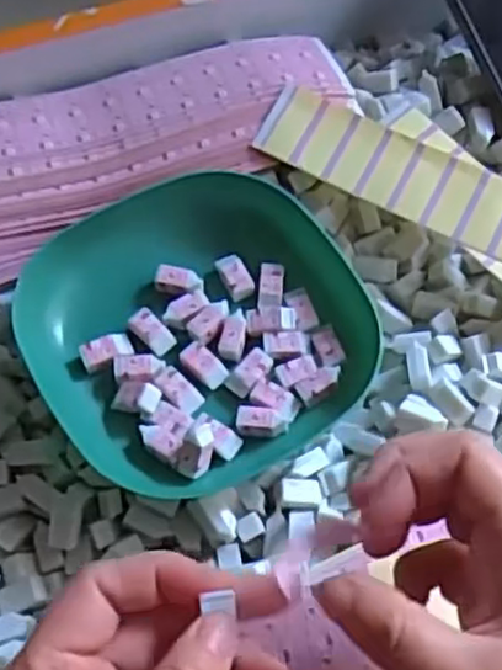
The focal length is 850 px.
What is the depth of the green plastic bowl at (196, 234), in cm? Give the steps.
Opposite edges: (50, 412), (339, 249)
Actual span: about 14.4 cm
Span in the image = sqrt((339 - 50)^2 + (412 - 249)^2) = 332 px
Depth = focal length * actual span / span in the image = 850 * 14.4 / 332 = 36.9 cm
